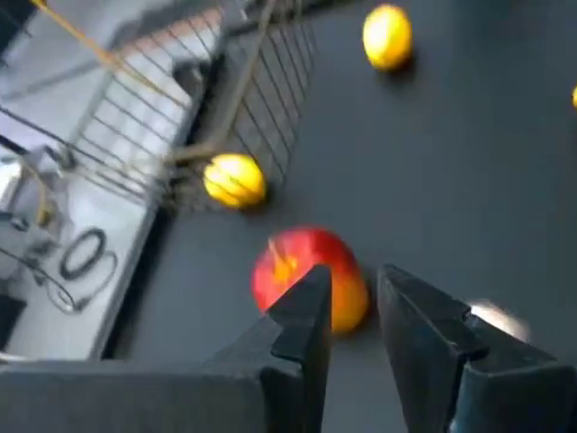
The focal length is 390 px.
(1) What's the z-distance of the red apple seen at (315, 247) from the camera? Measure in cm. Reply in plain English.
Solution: Relative to the camera, the red apple seen at (315, 247) sits at a depth of 26.0 centimetres.
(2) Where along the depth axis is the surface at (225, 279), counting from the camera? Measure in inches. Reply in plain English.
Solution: From where the picture was taken, the surface at (225, 279) is about 15.6 inches away.
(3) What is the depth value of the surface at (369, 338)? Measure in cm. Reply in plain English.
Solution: Looking through the camera, the surface at (369, 338) is about 29.2 centimetres away.
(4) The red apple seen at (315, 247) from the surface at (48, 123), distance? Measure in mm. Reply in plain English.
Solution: In the real scene, the red apple seen at (315, 247) and the surface at (48, 123) are separated by 3830 millimetres, point to point.
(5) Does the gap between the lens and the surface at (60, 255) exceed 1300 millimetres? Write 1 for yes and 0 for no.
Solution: 1
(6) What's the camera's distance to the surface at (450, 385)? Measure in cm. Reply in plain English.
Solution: The z-distance from the camera to the surface at (450, 385) is 6.4 centimetres.
